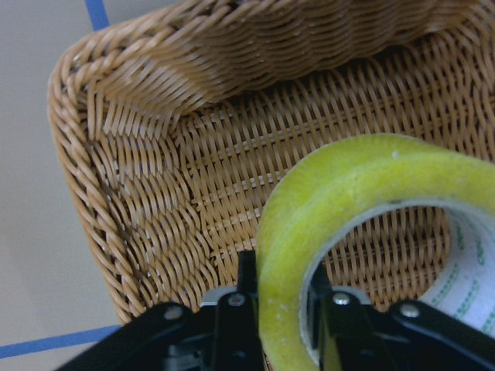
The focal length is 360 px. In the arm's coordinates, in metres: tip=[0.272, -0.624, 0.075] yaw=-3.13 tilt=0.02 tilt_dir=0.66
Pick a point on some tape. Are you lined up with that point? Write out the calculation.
Tape: at (360, 178)
Where the gripper would land: (279, 271)
Offset right in the picture ≈ 0.024 m
Offset up in the picture ≈ 0.050 m
Picture right, in the arm's axes = (cos(yaw), sin(yaw)) = (cos(-3.13), sin(-3.13)) = (-1.000, -0.012)
Picture up, in the arm's axes = (-sin(yaw), cos(yaw)) = (0.012, -1.000)
Move = offset right × picture right + offset up × picture up = 0.024 × (-1.000, -0.012) + 0.050 × (0.012, -1.000) = (-0.023, -0.050) m
Target = tip + move = (0.272, -0.624) + (-0.023, -0.050) = (0.249, -0.674) m
Length of the move = √((-0.023)² + (-0.050)²) = 0.055 m
Lined up (within 0.02 m)? 0.055 ≥ 0.02, so no
